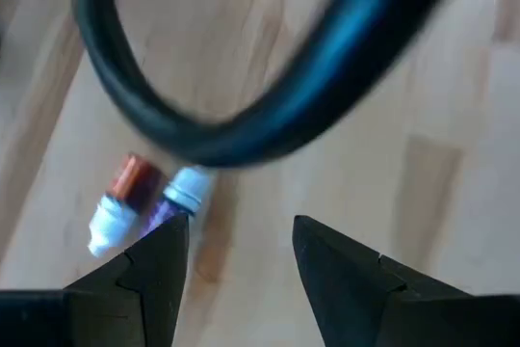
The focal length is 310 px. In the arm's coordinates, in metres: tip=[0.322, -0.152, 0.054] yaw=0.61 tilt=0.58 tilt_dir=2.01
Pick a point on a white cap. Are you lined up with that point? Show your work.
White cap: pixel (188, 188)
Spot straight below the gripper: (229, 235)
Offset right in the image ≈ -0.021 m
Offset up in the image ≈ 0.021 m
Image right, in the arm's axes = (cos(yaw), sin(yaw)) = (cos(0.61), sin(0.61)) = (0.820, 0.573)
Image up, in the arm's axes = (-sin(yaw), cos(yaw)) = (-0.573, 0.820)
Move = offset right * image right + offset up * image up = -0.021 * (0.820, 0.573) + 0.021 * (-0.573, 0.820) = (-0.029, 0.005) m
Target = tip + move = (0.322, -0.152) + (-0.029, 0.005) = (0.293, -0.147) m
Length of the move = sqrt((-0.029)^2 + 0.005^2) = 0.029 m
Lined up (within 0.02 m)? 0.029 >= 0.02, so no
